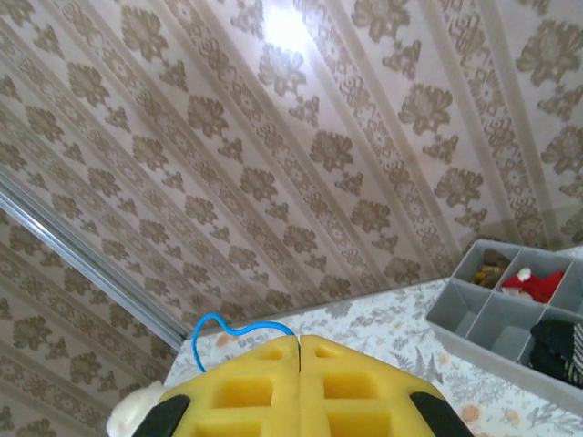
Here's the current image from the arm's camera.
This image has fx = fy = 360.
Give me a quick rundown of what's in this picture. A yellow gripper points over a floral-patterned surface with a grey compartment tray holding a few small items, a blue cord and a fluffy white thing, against patterned brown-and-beige wallpaper.
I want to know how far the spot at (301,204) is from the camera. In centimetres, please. Roughly 61 cm.
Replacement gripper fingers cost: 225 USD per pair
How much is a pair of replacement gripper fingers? 225 USD
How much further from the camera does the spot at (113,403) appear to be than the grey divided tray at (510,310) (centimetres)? 34 cm farther.
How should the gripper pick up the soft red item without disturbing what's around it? Come straight down from above and pinch it gently, keeping the fingers clear of the compartment walls.
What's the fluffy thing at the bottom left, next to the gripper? It's a white, fuzzy, rounded object, partly hidden behind the gripper.
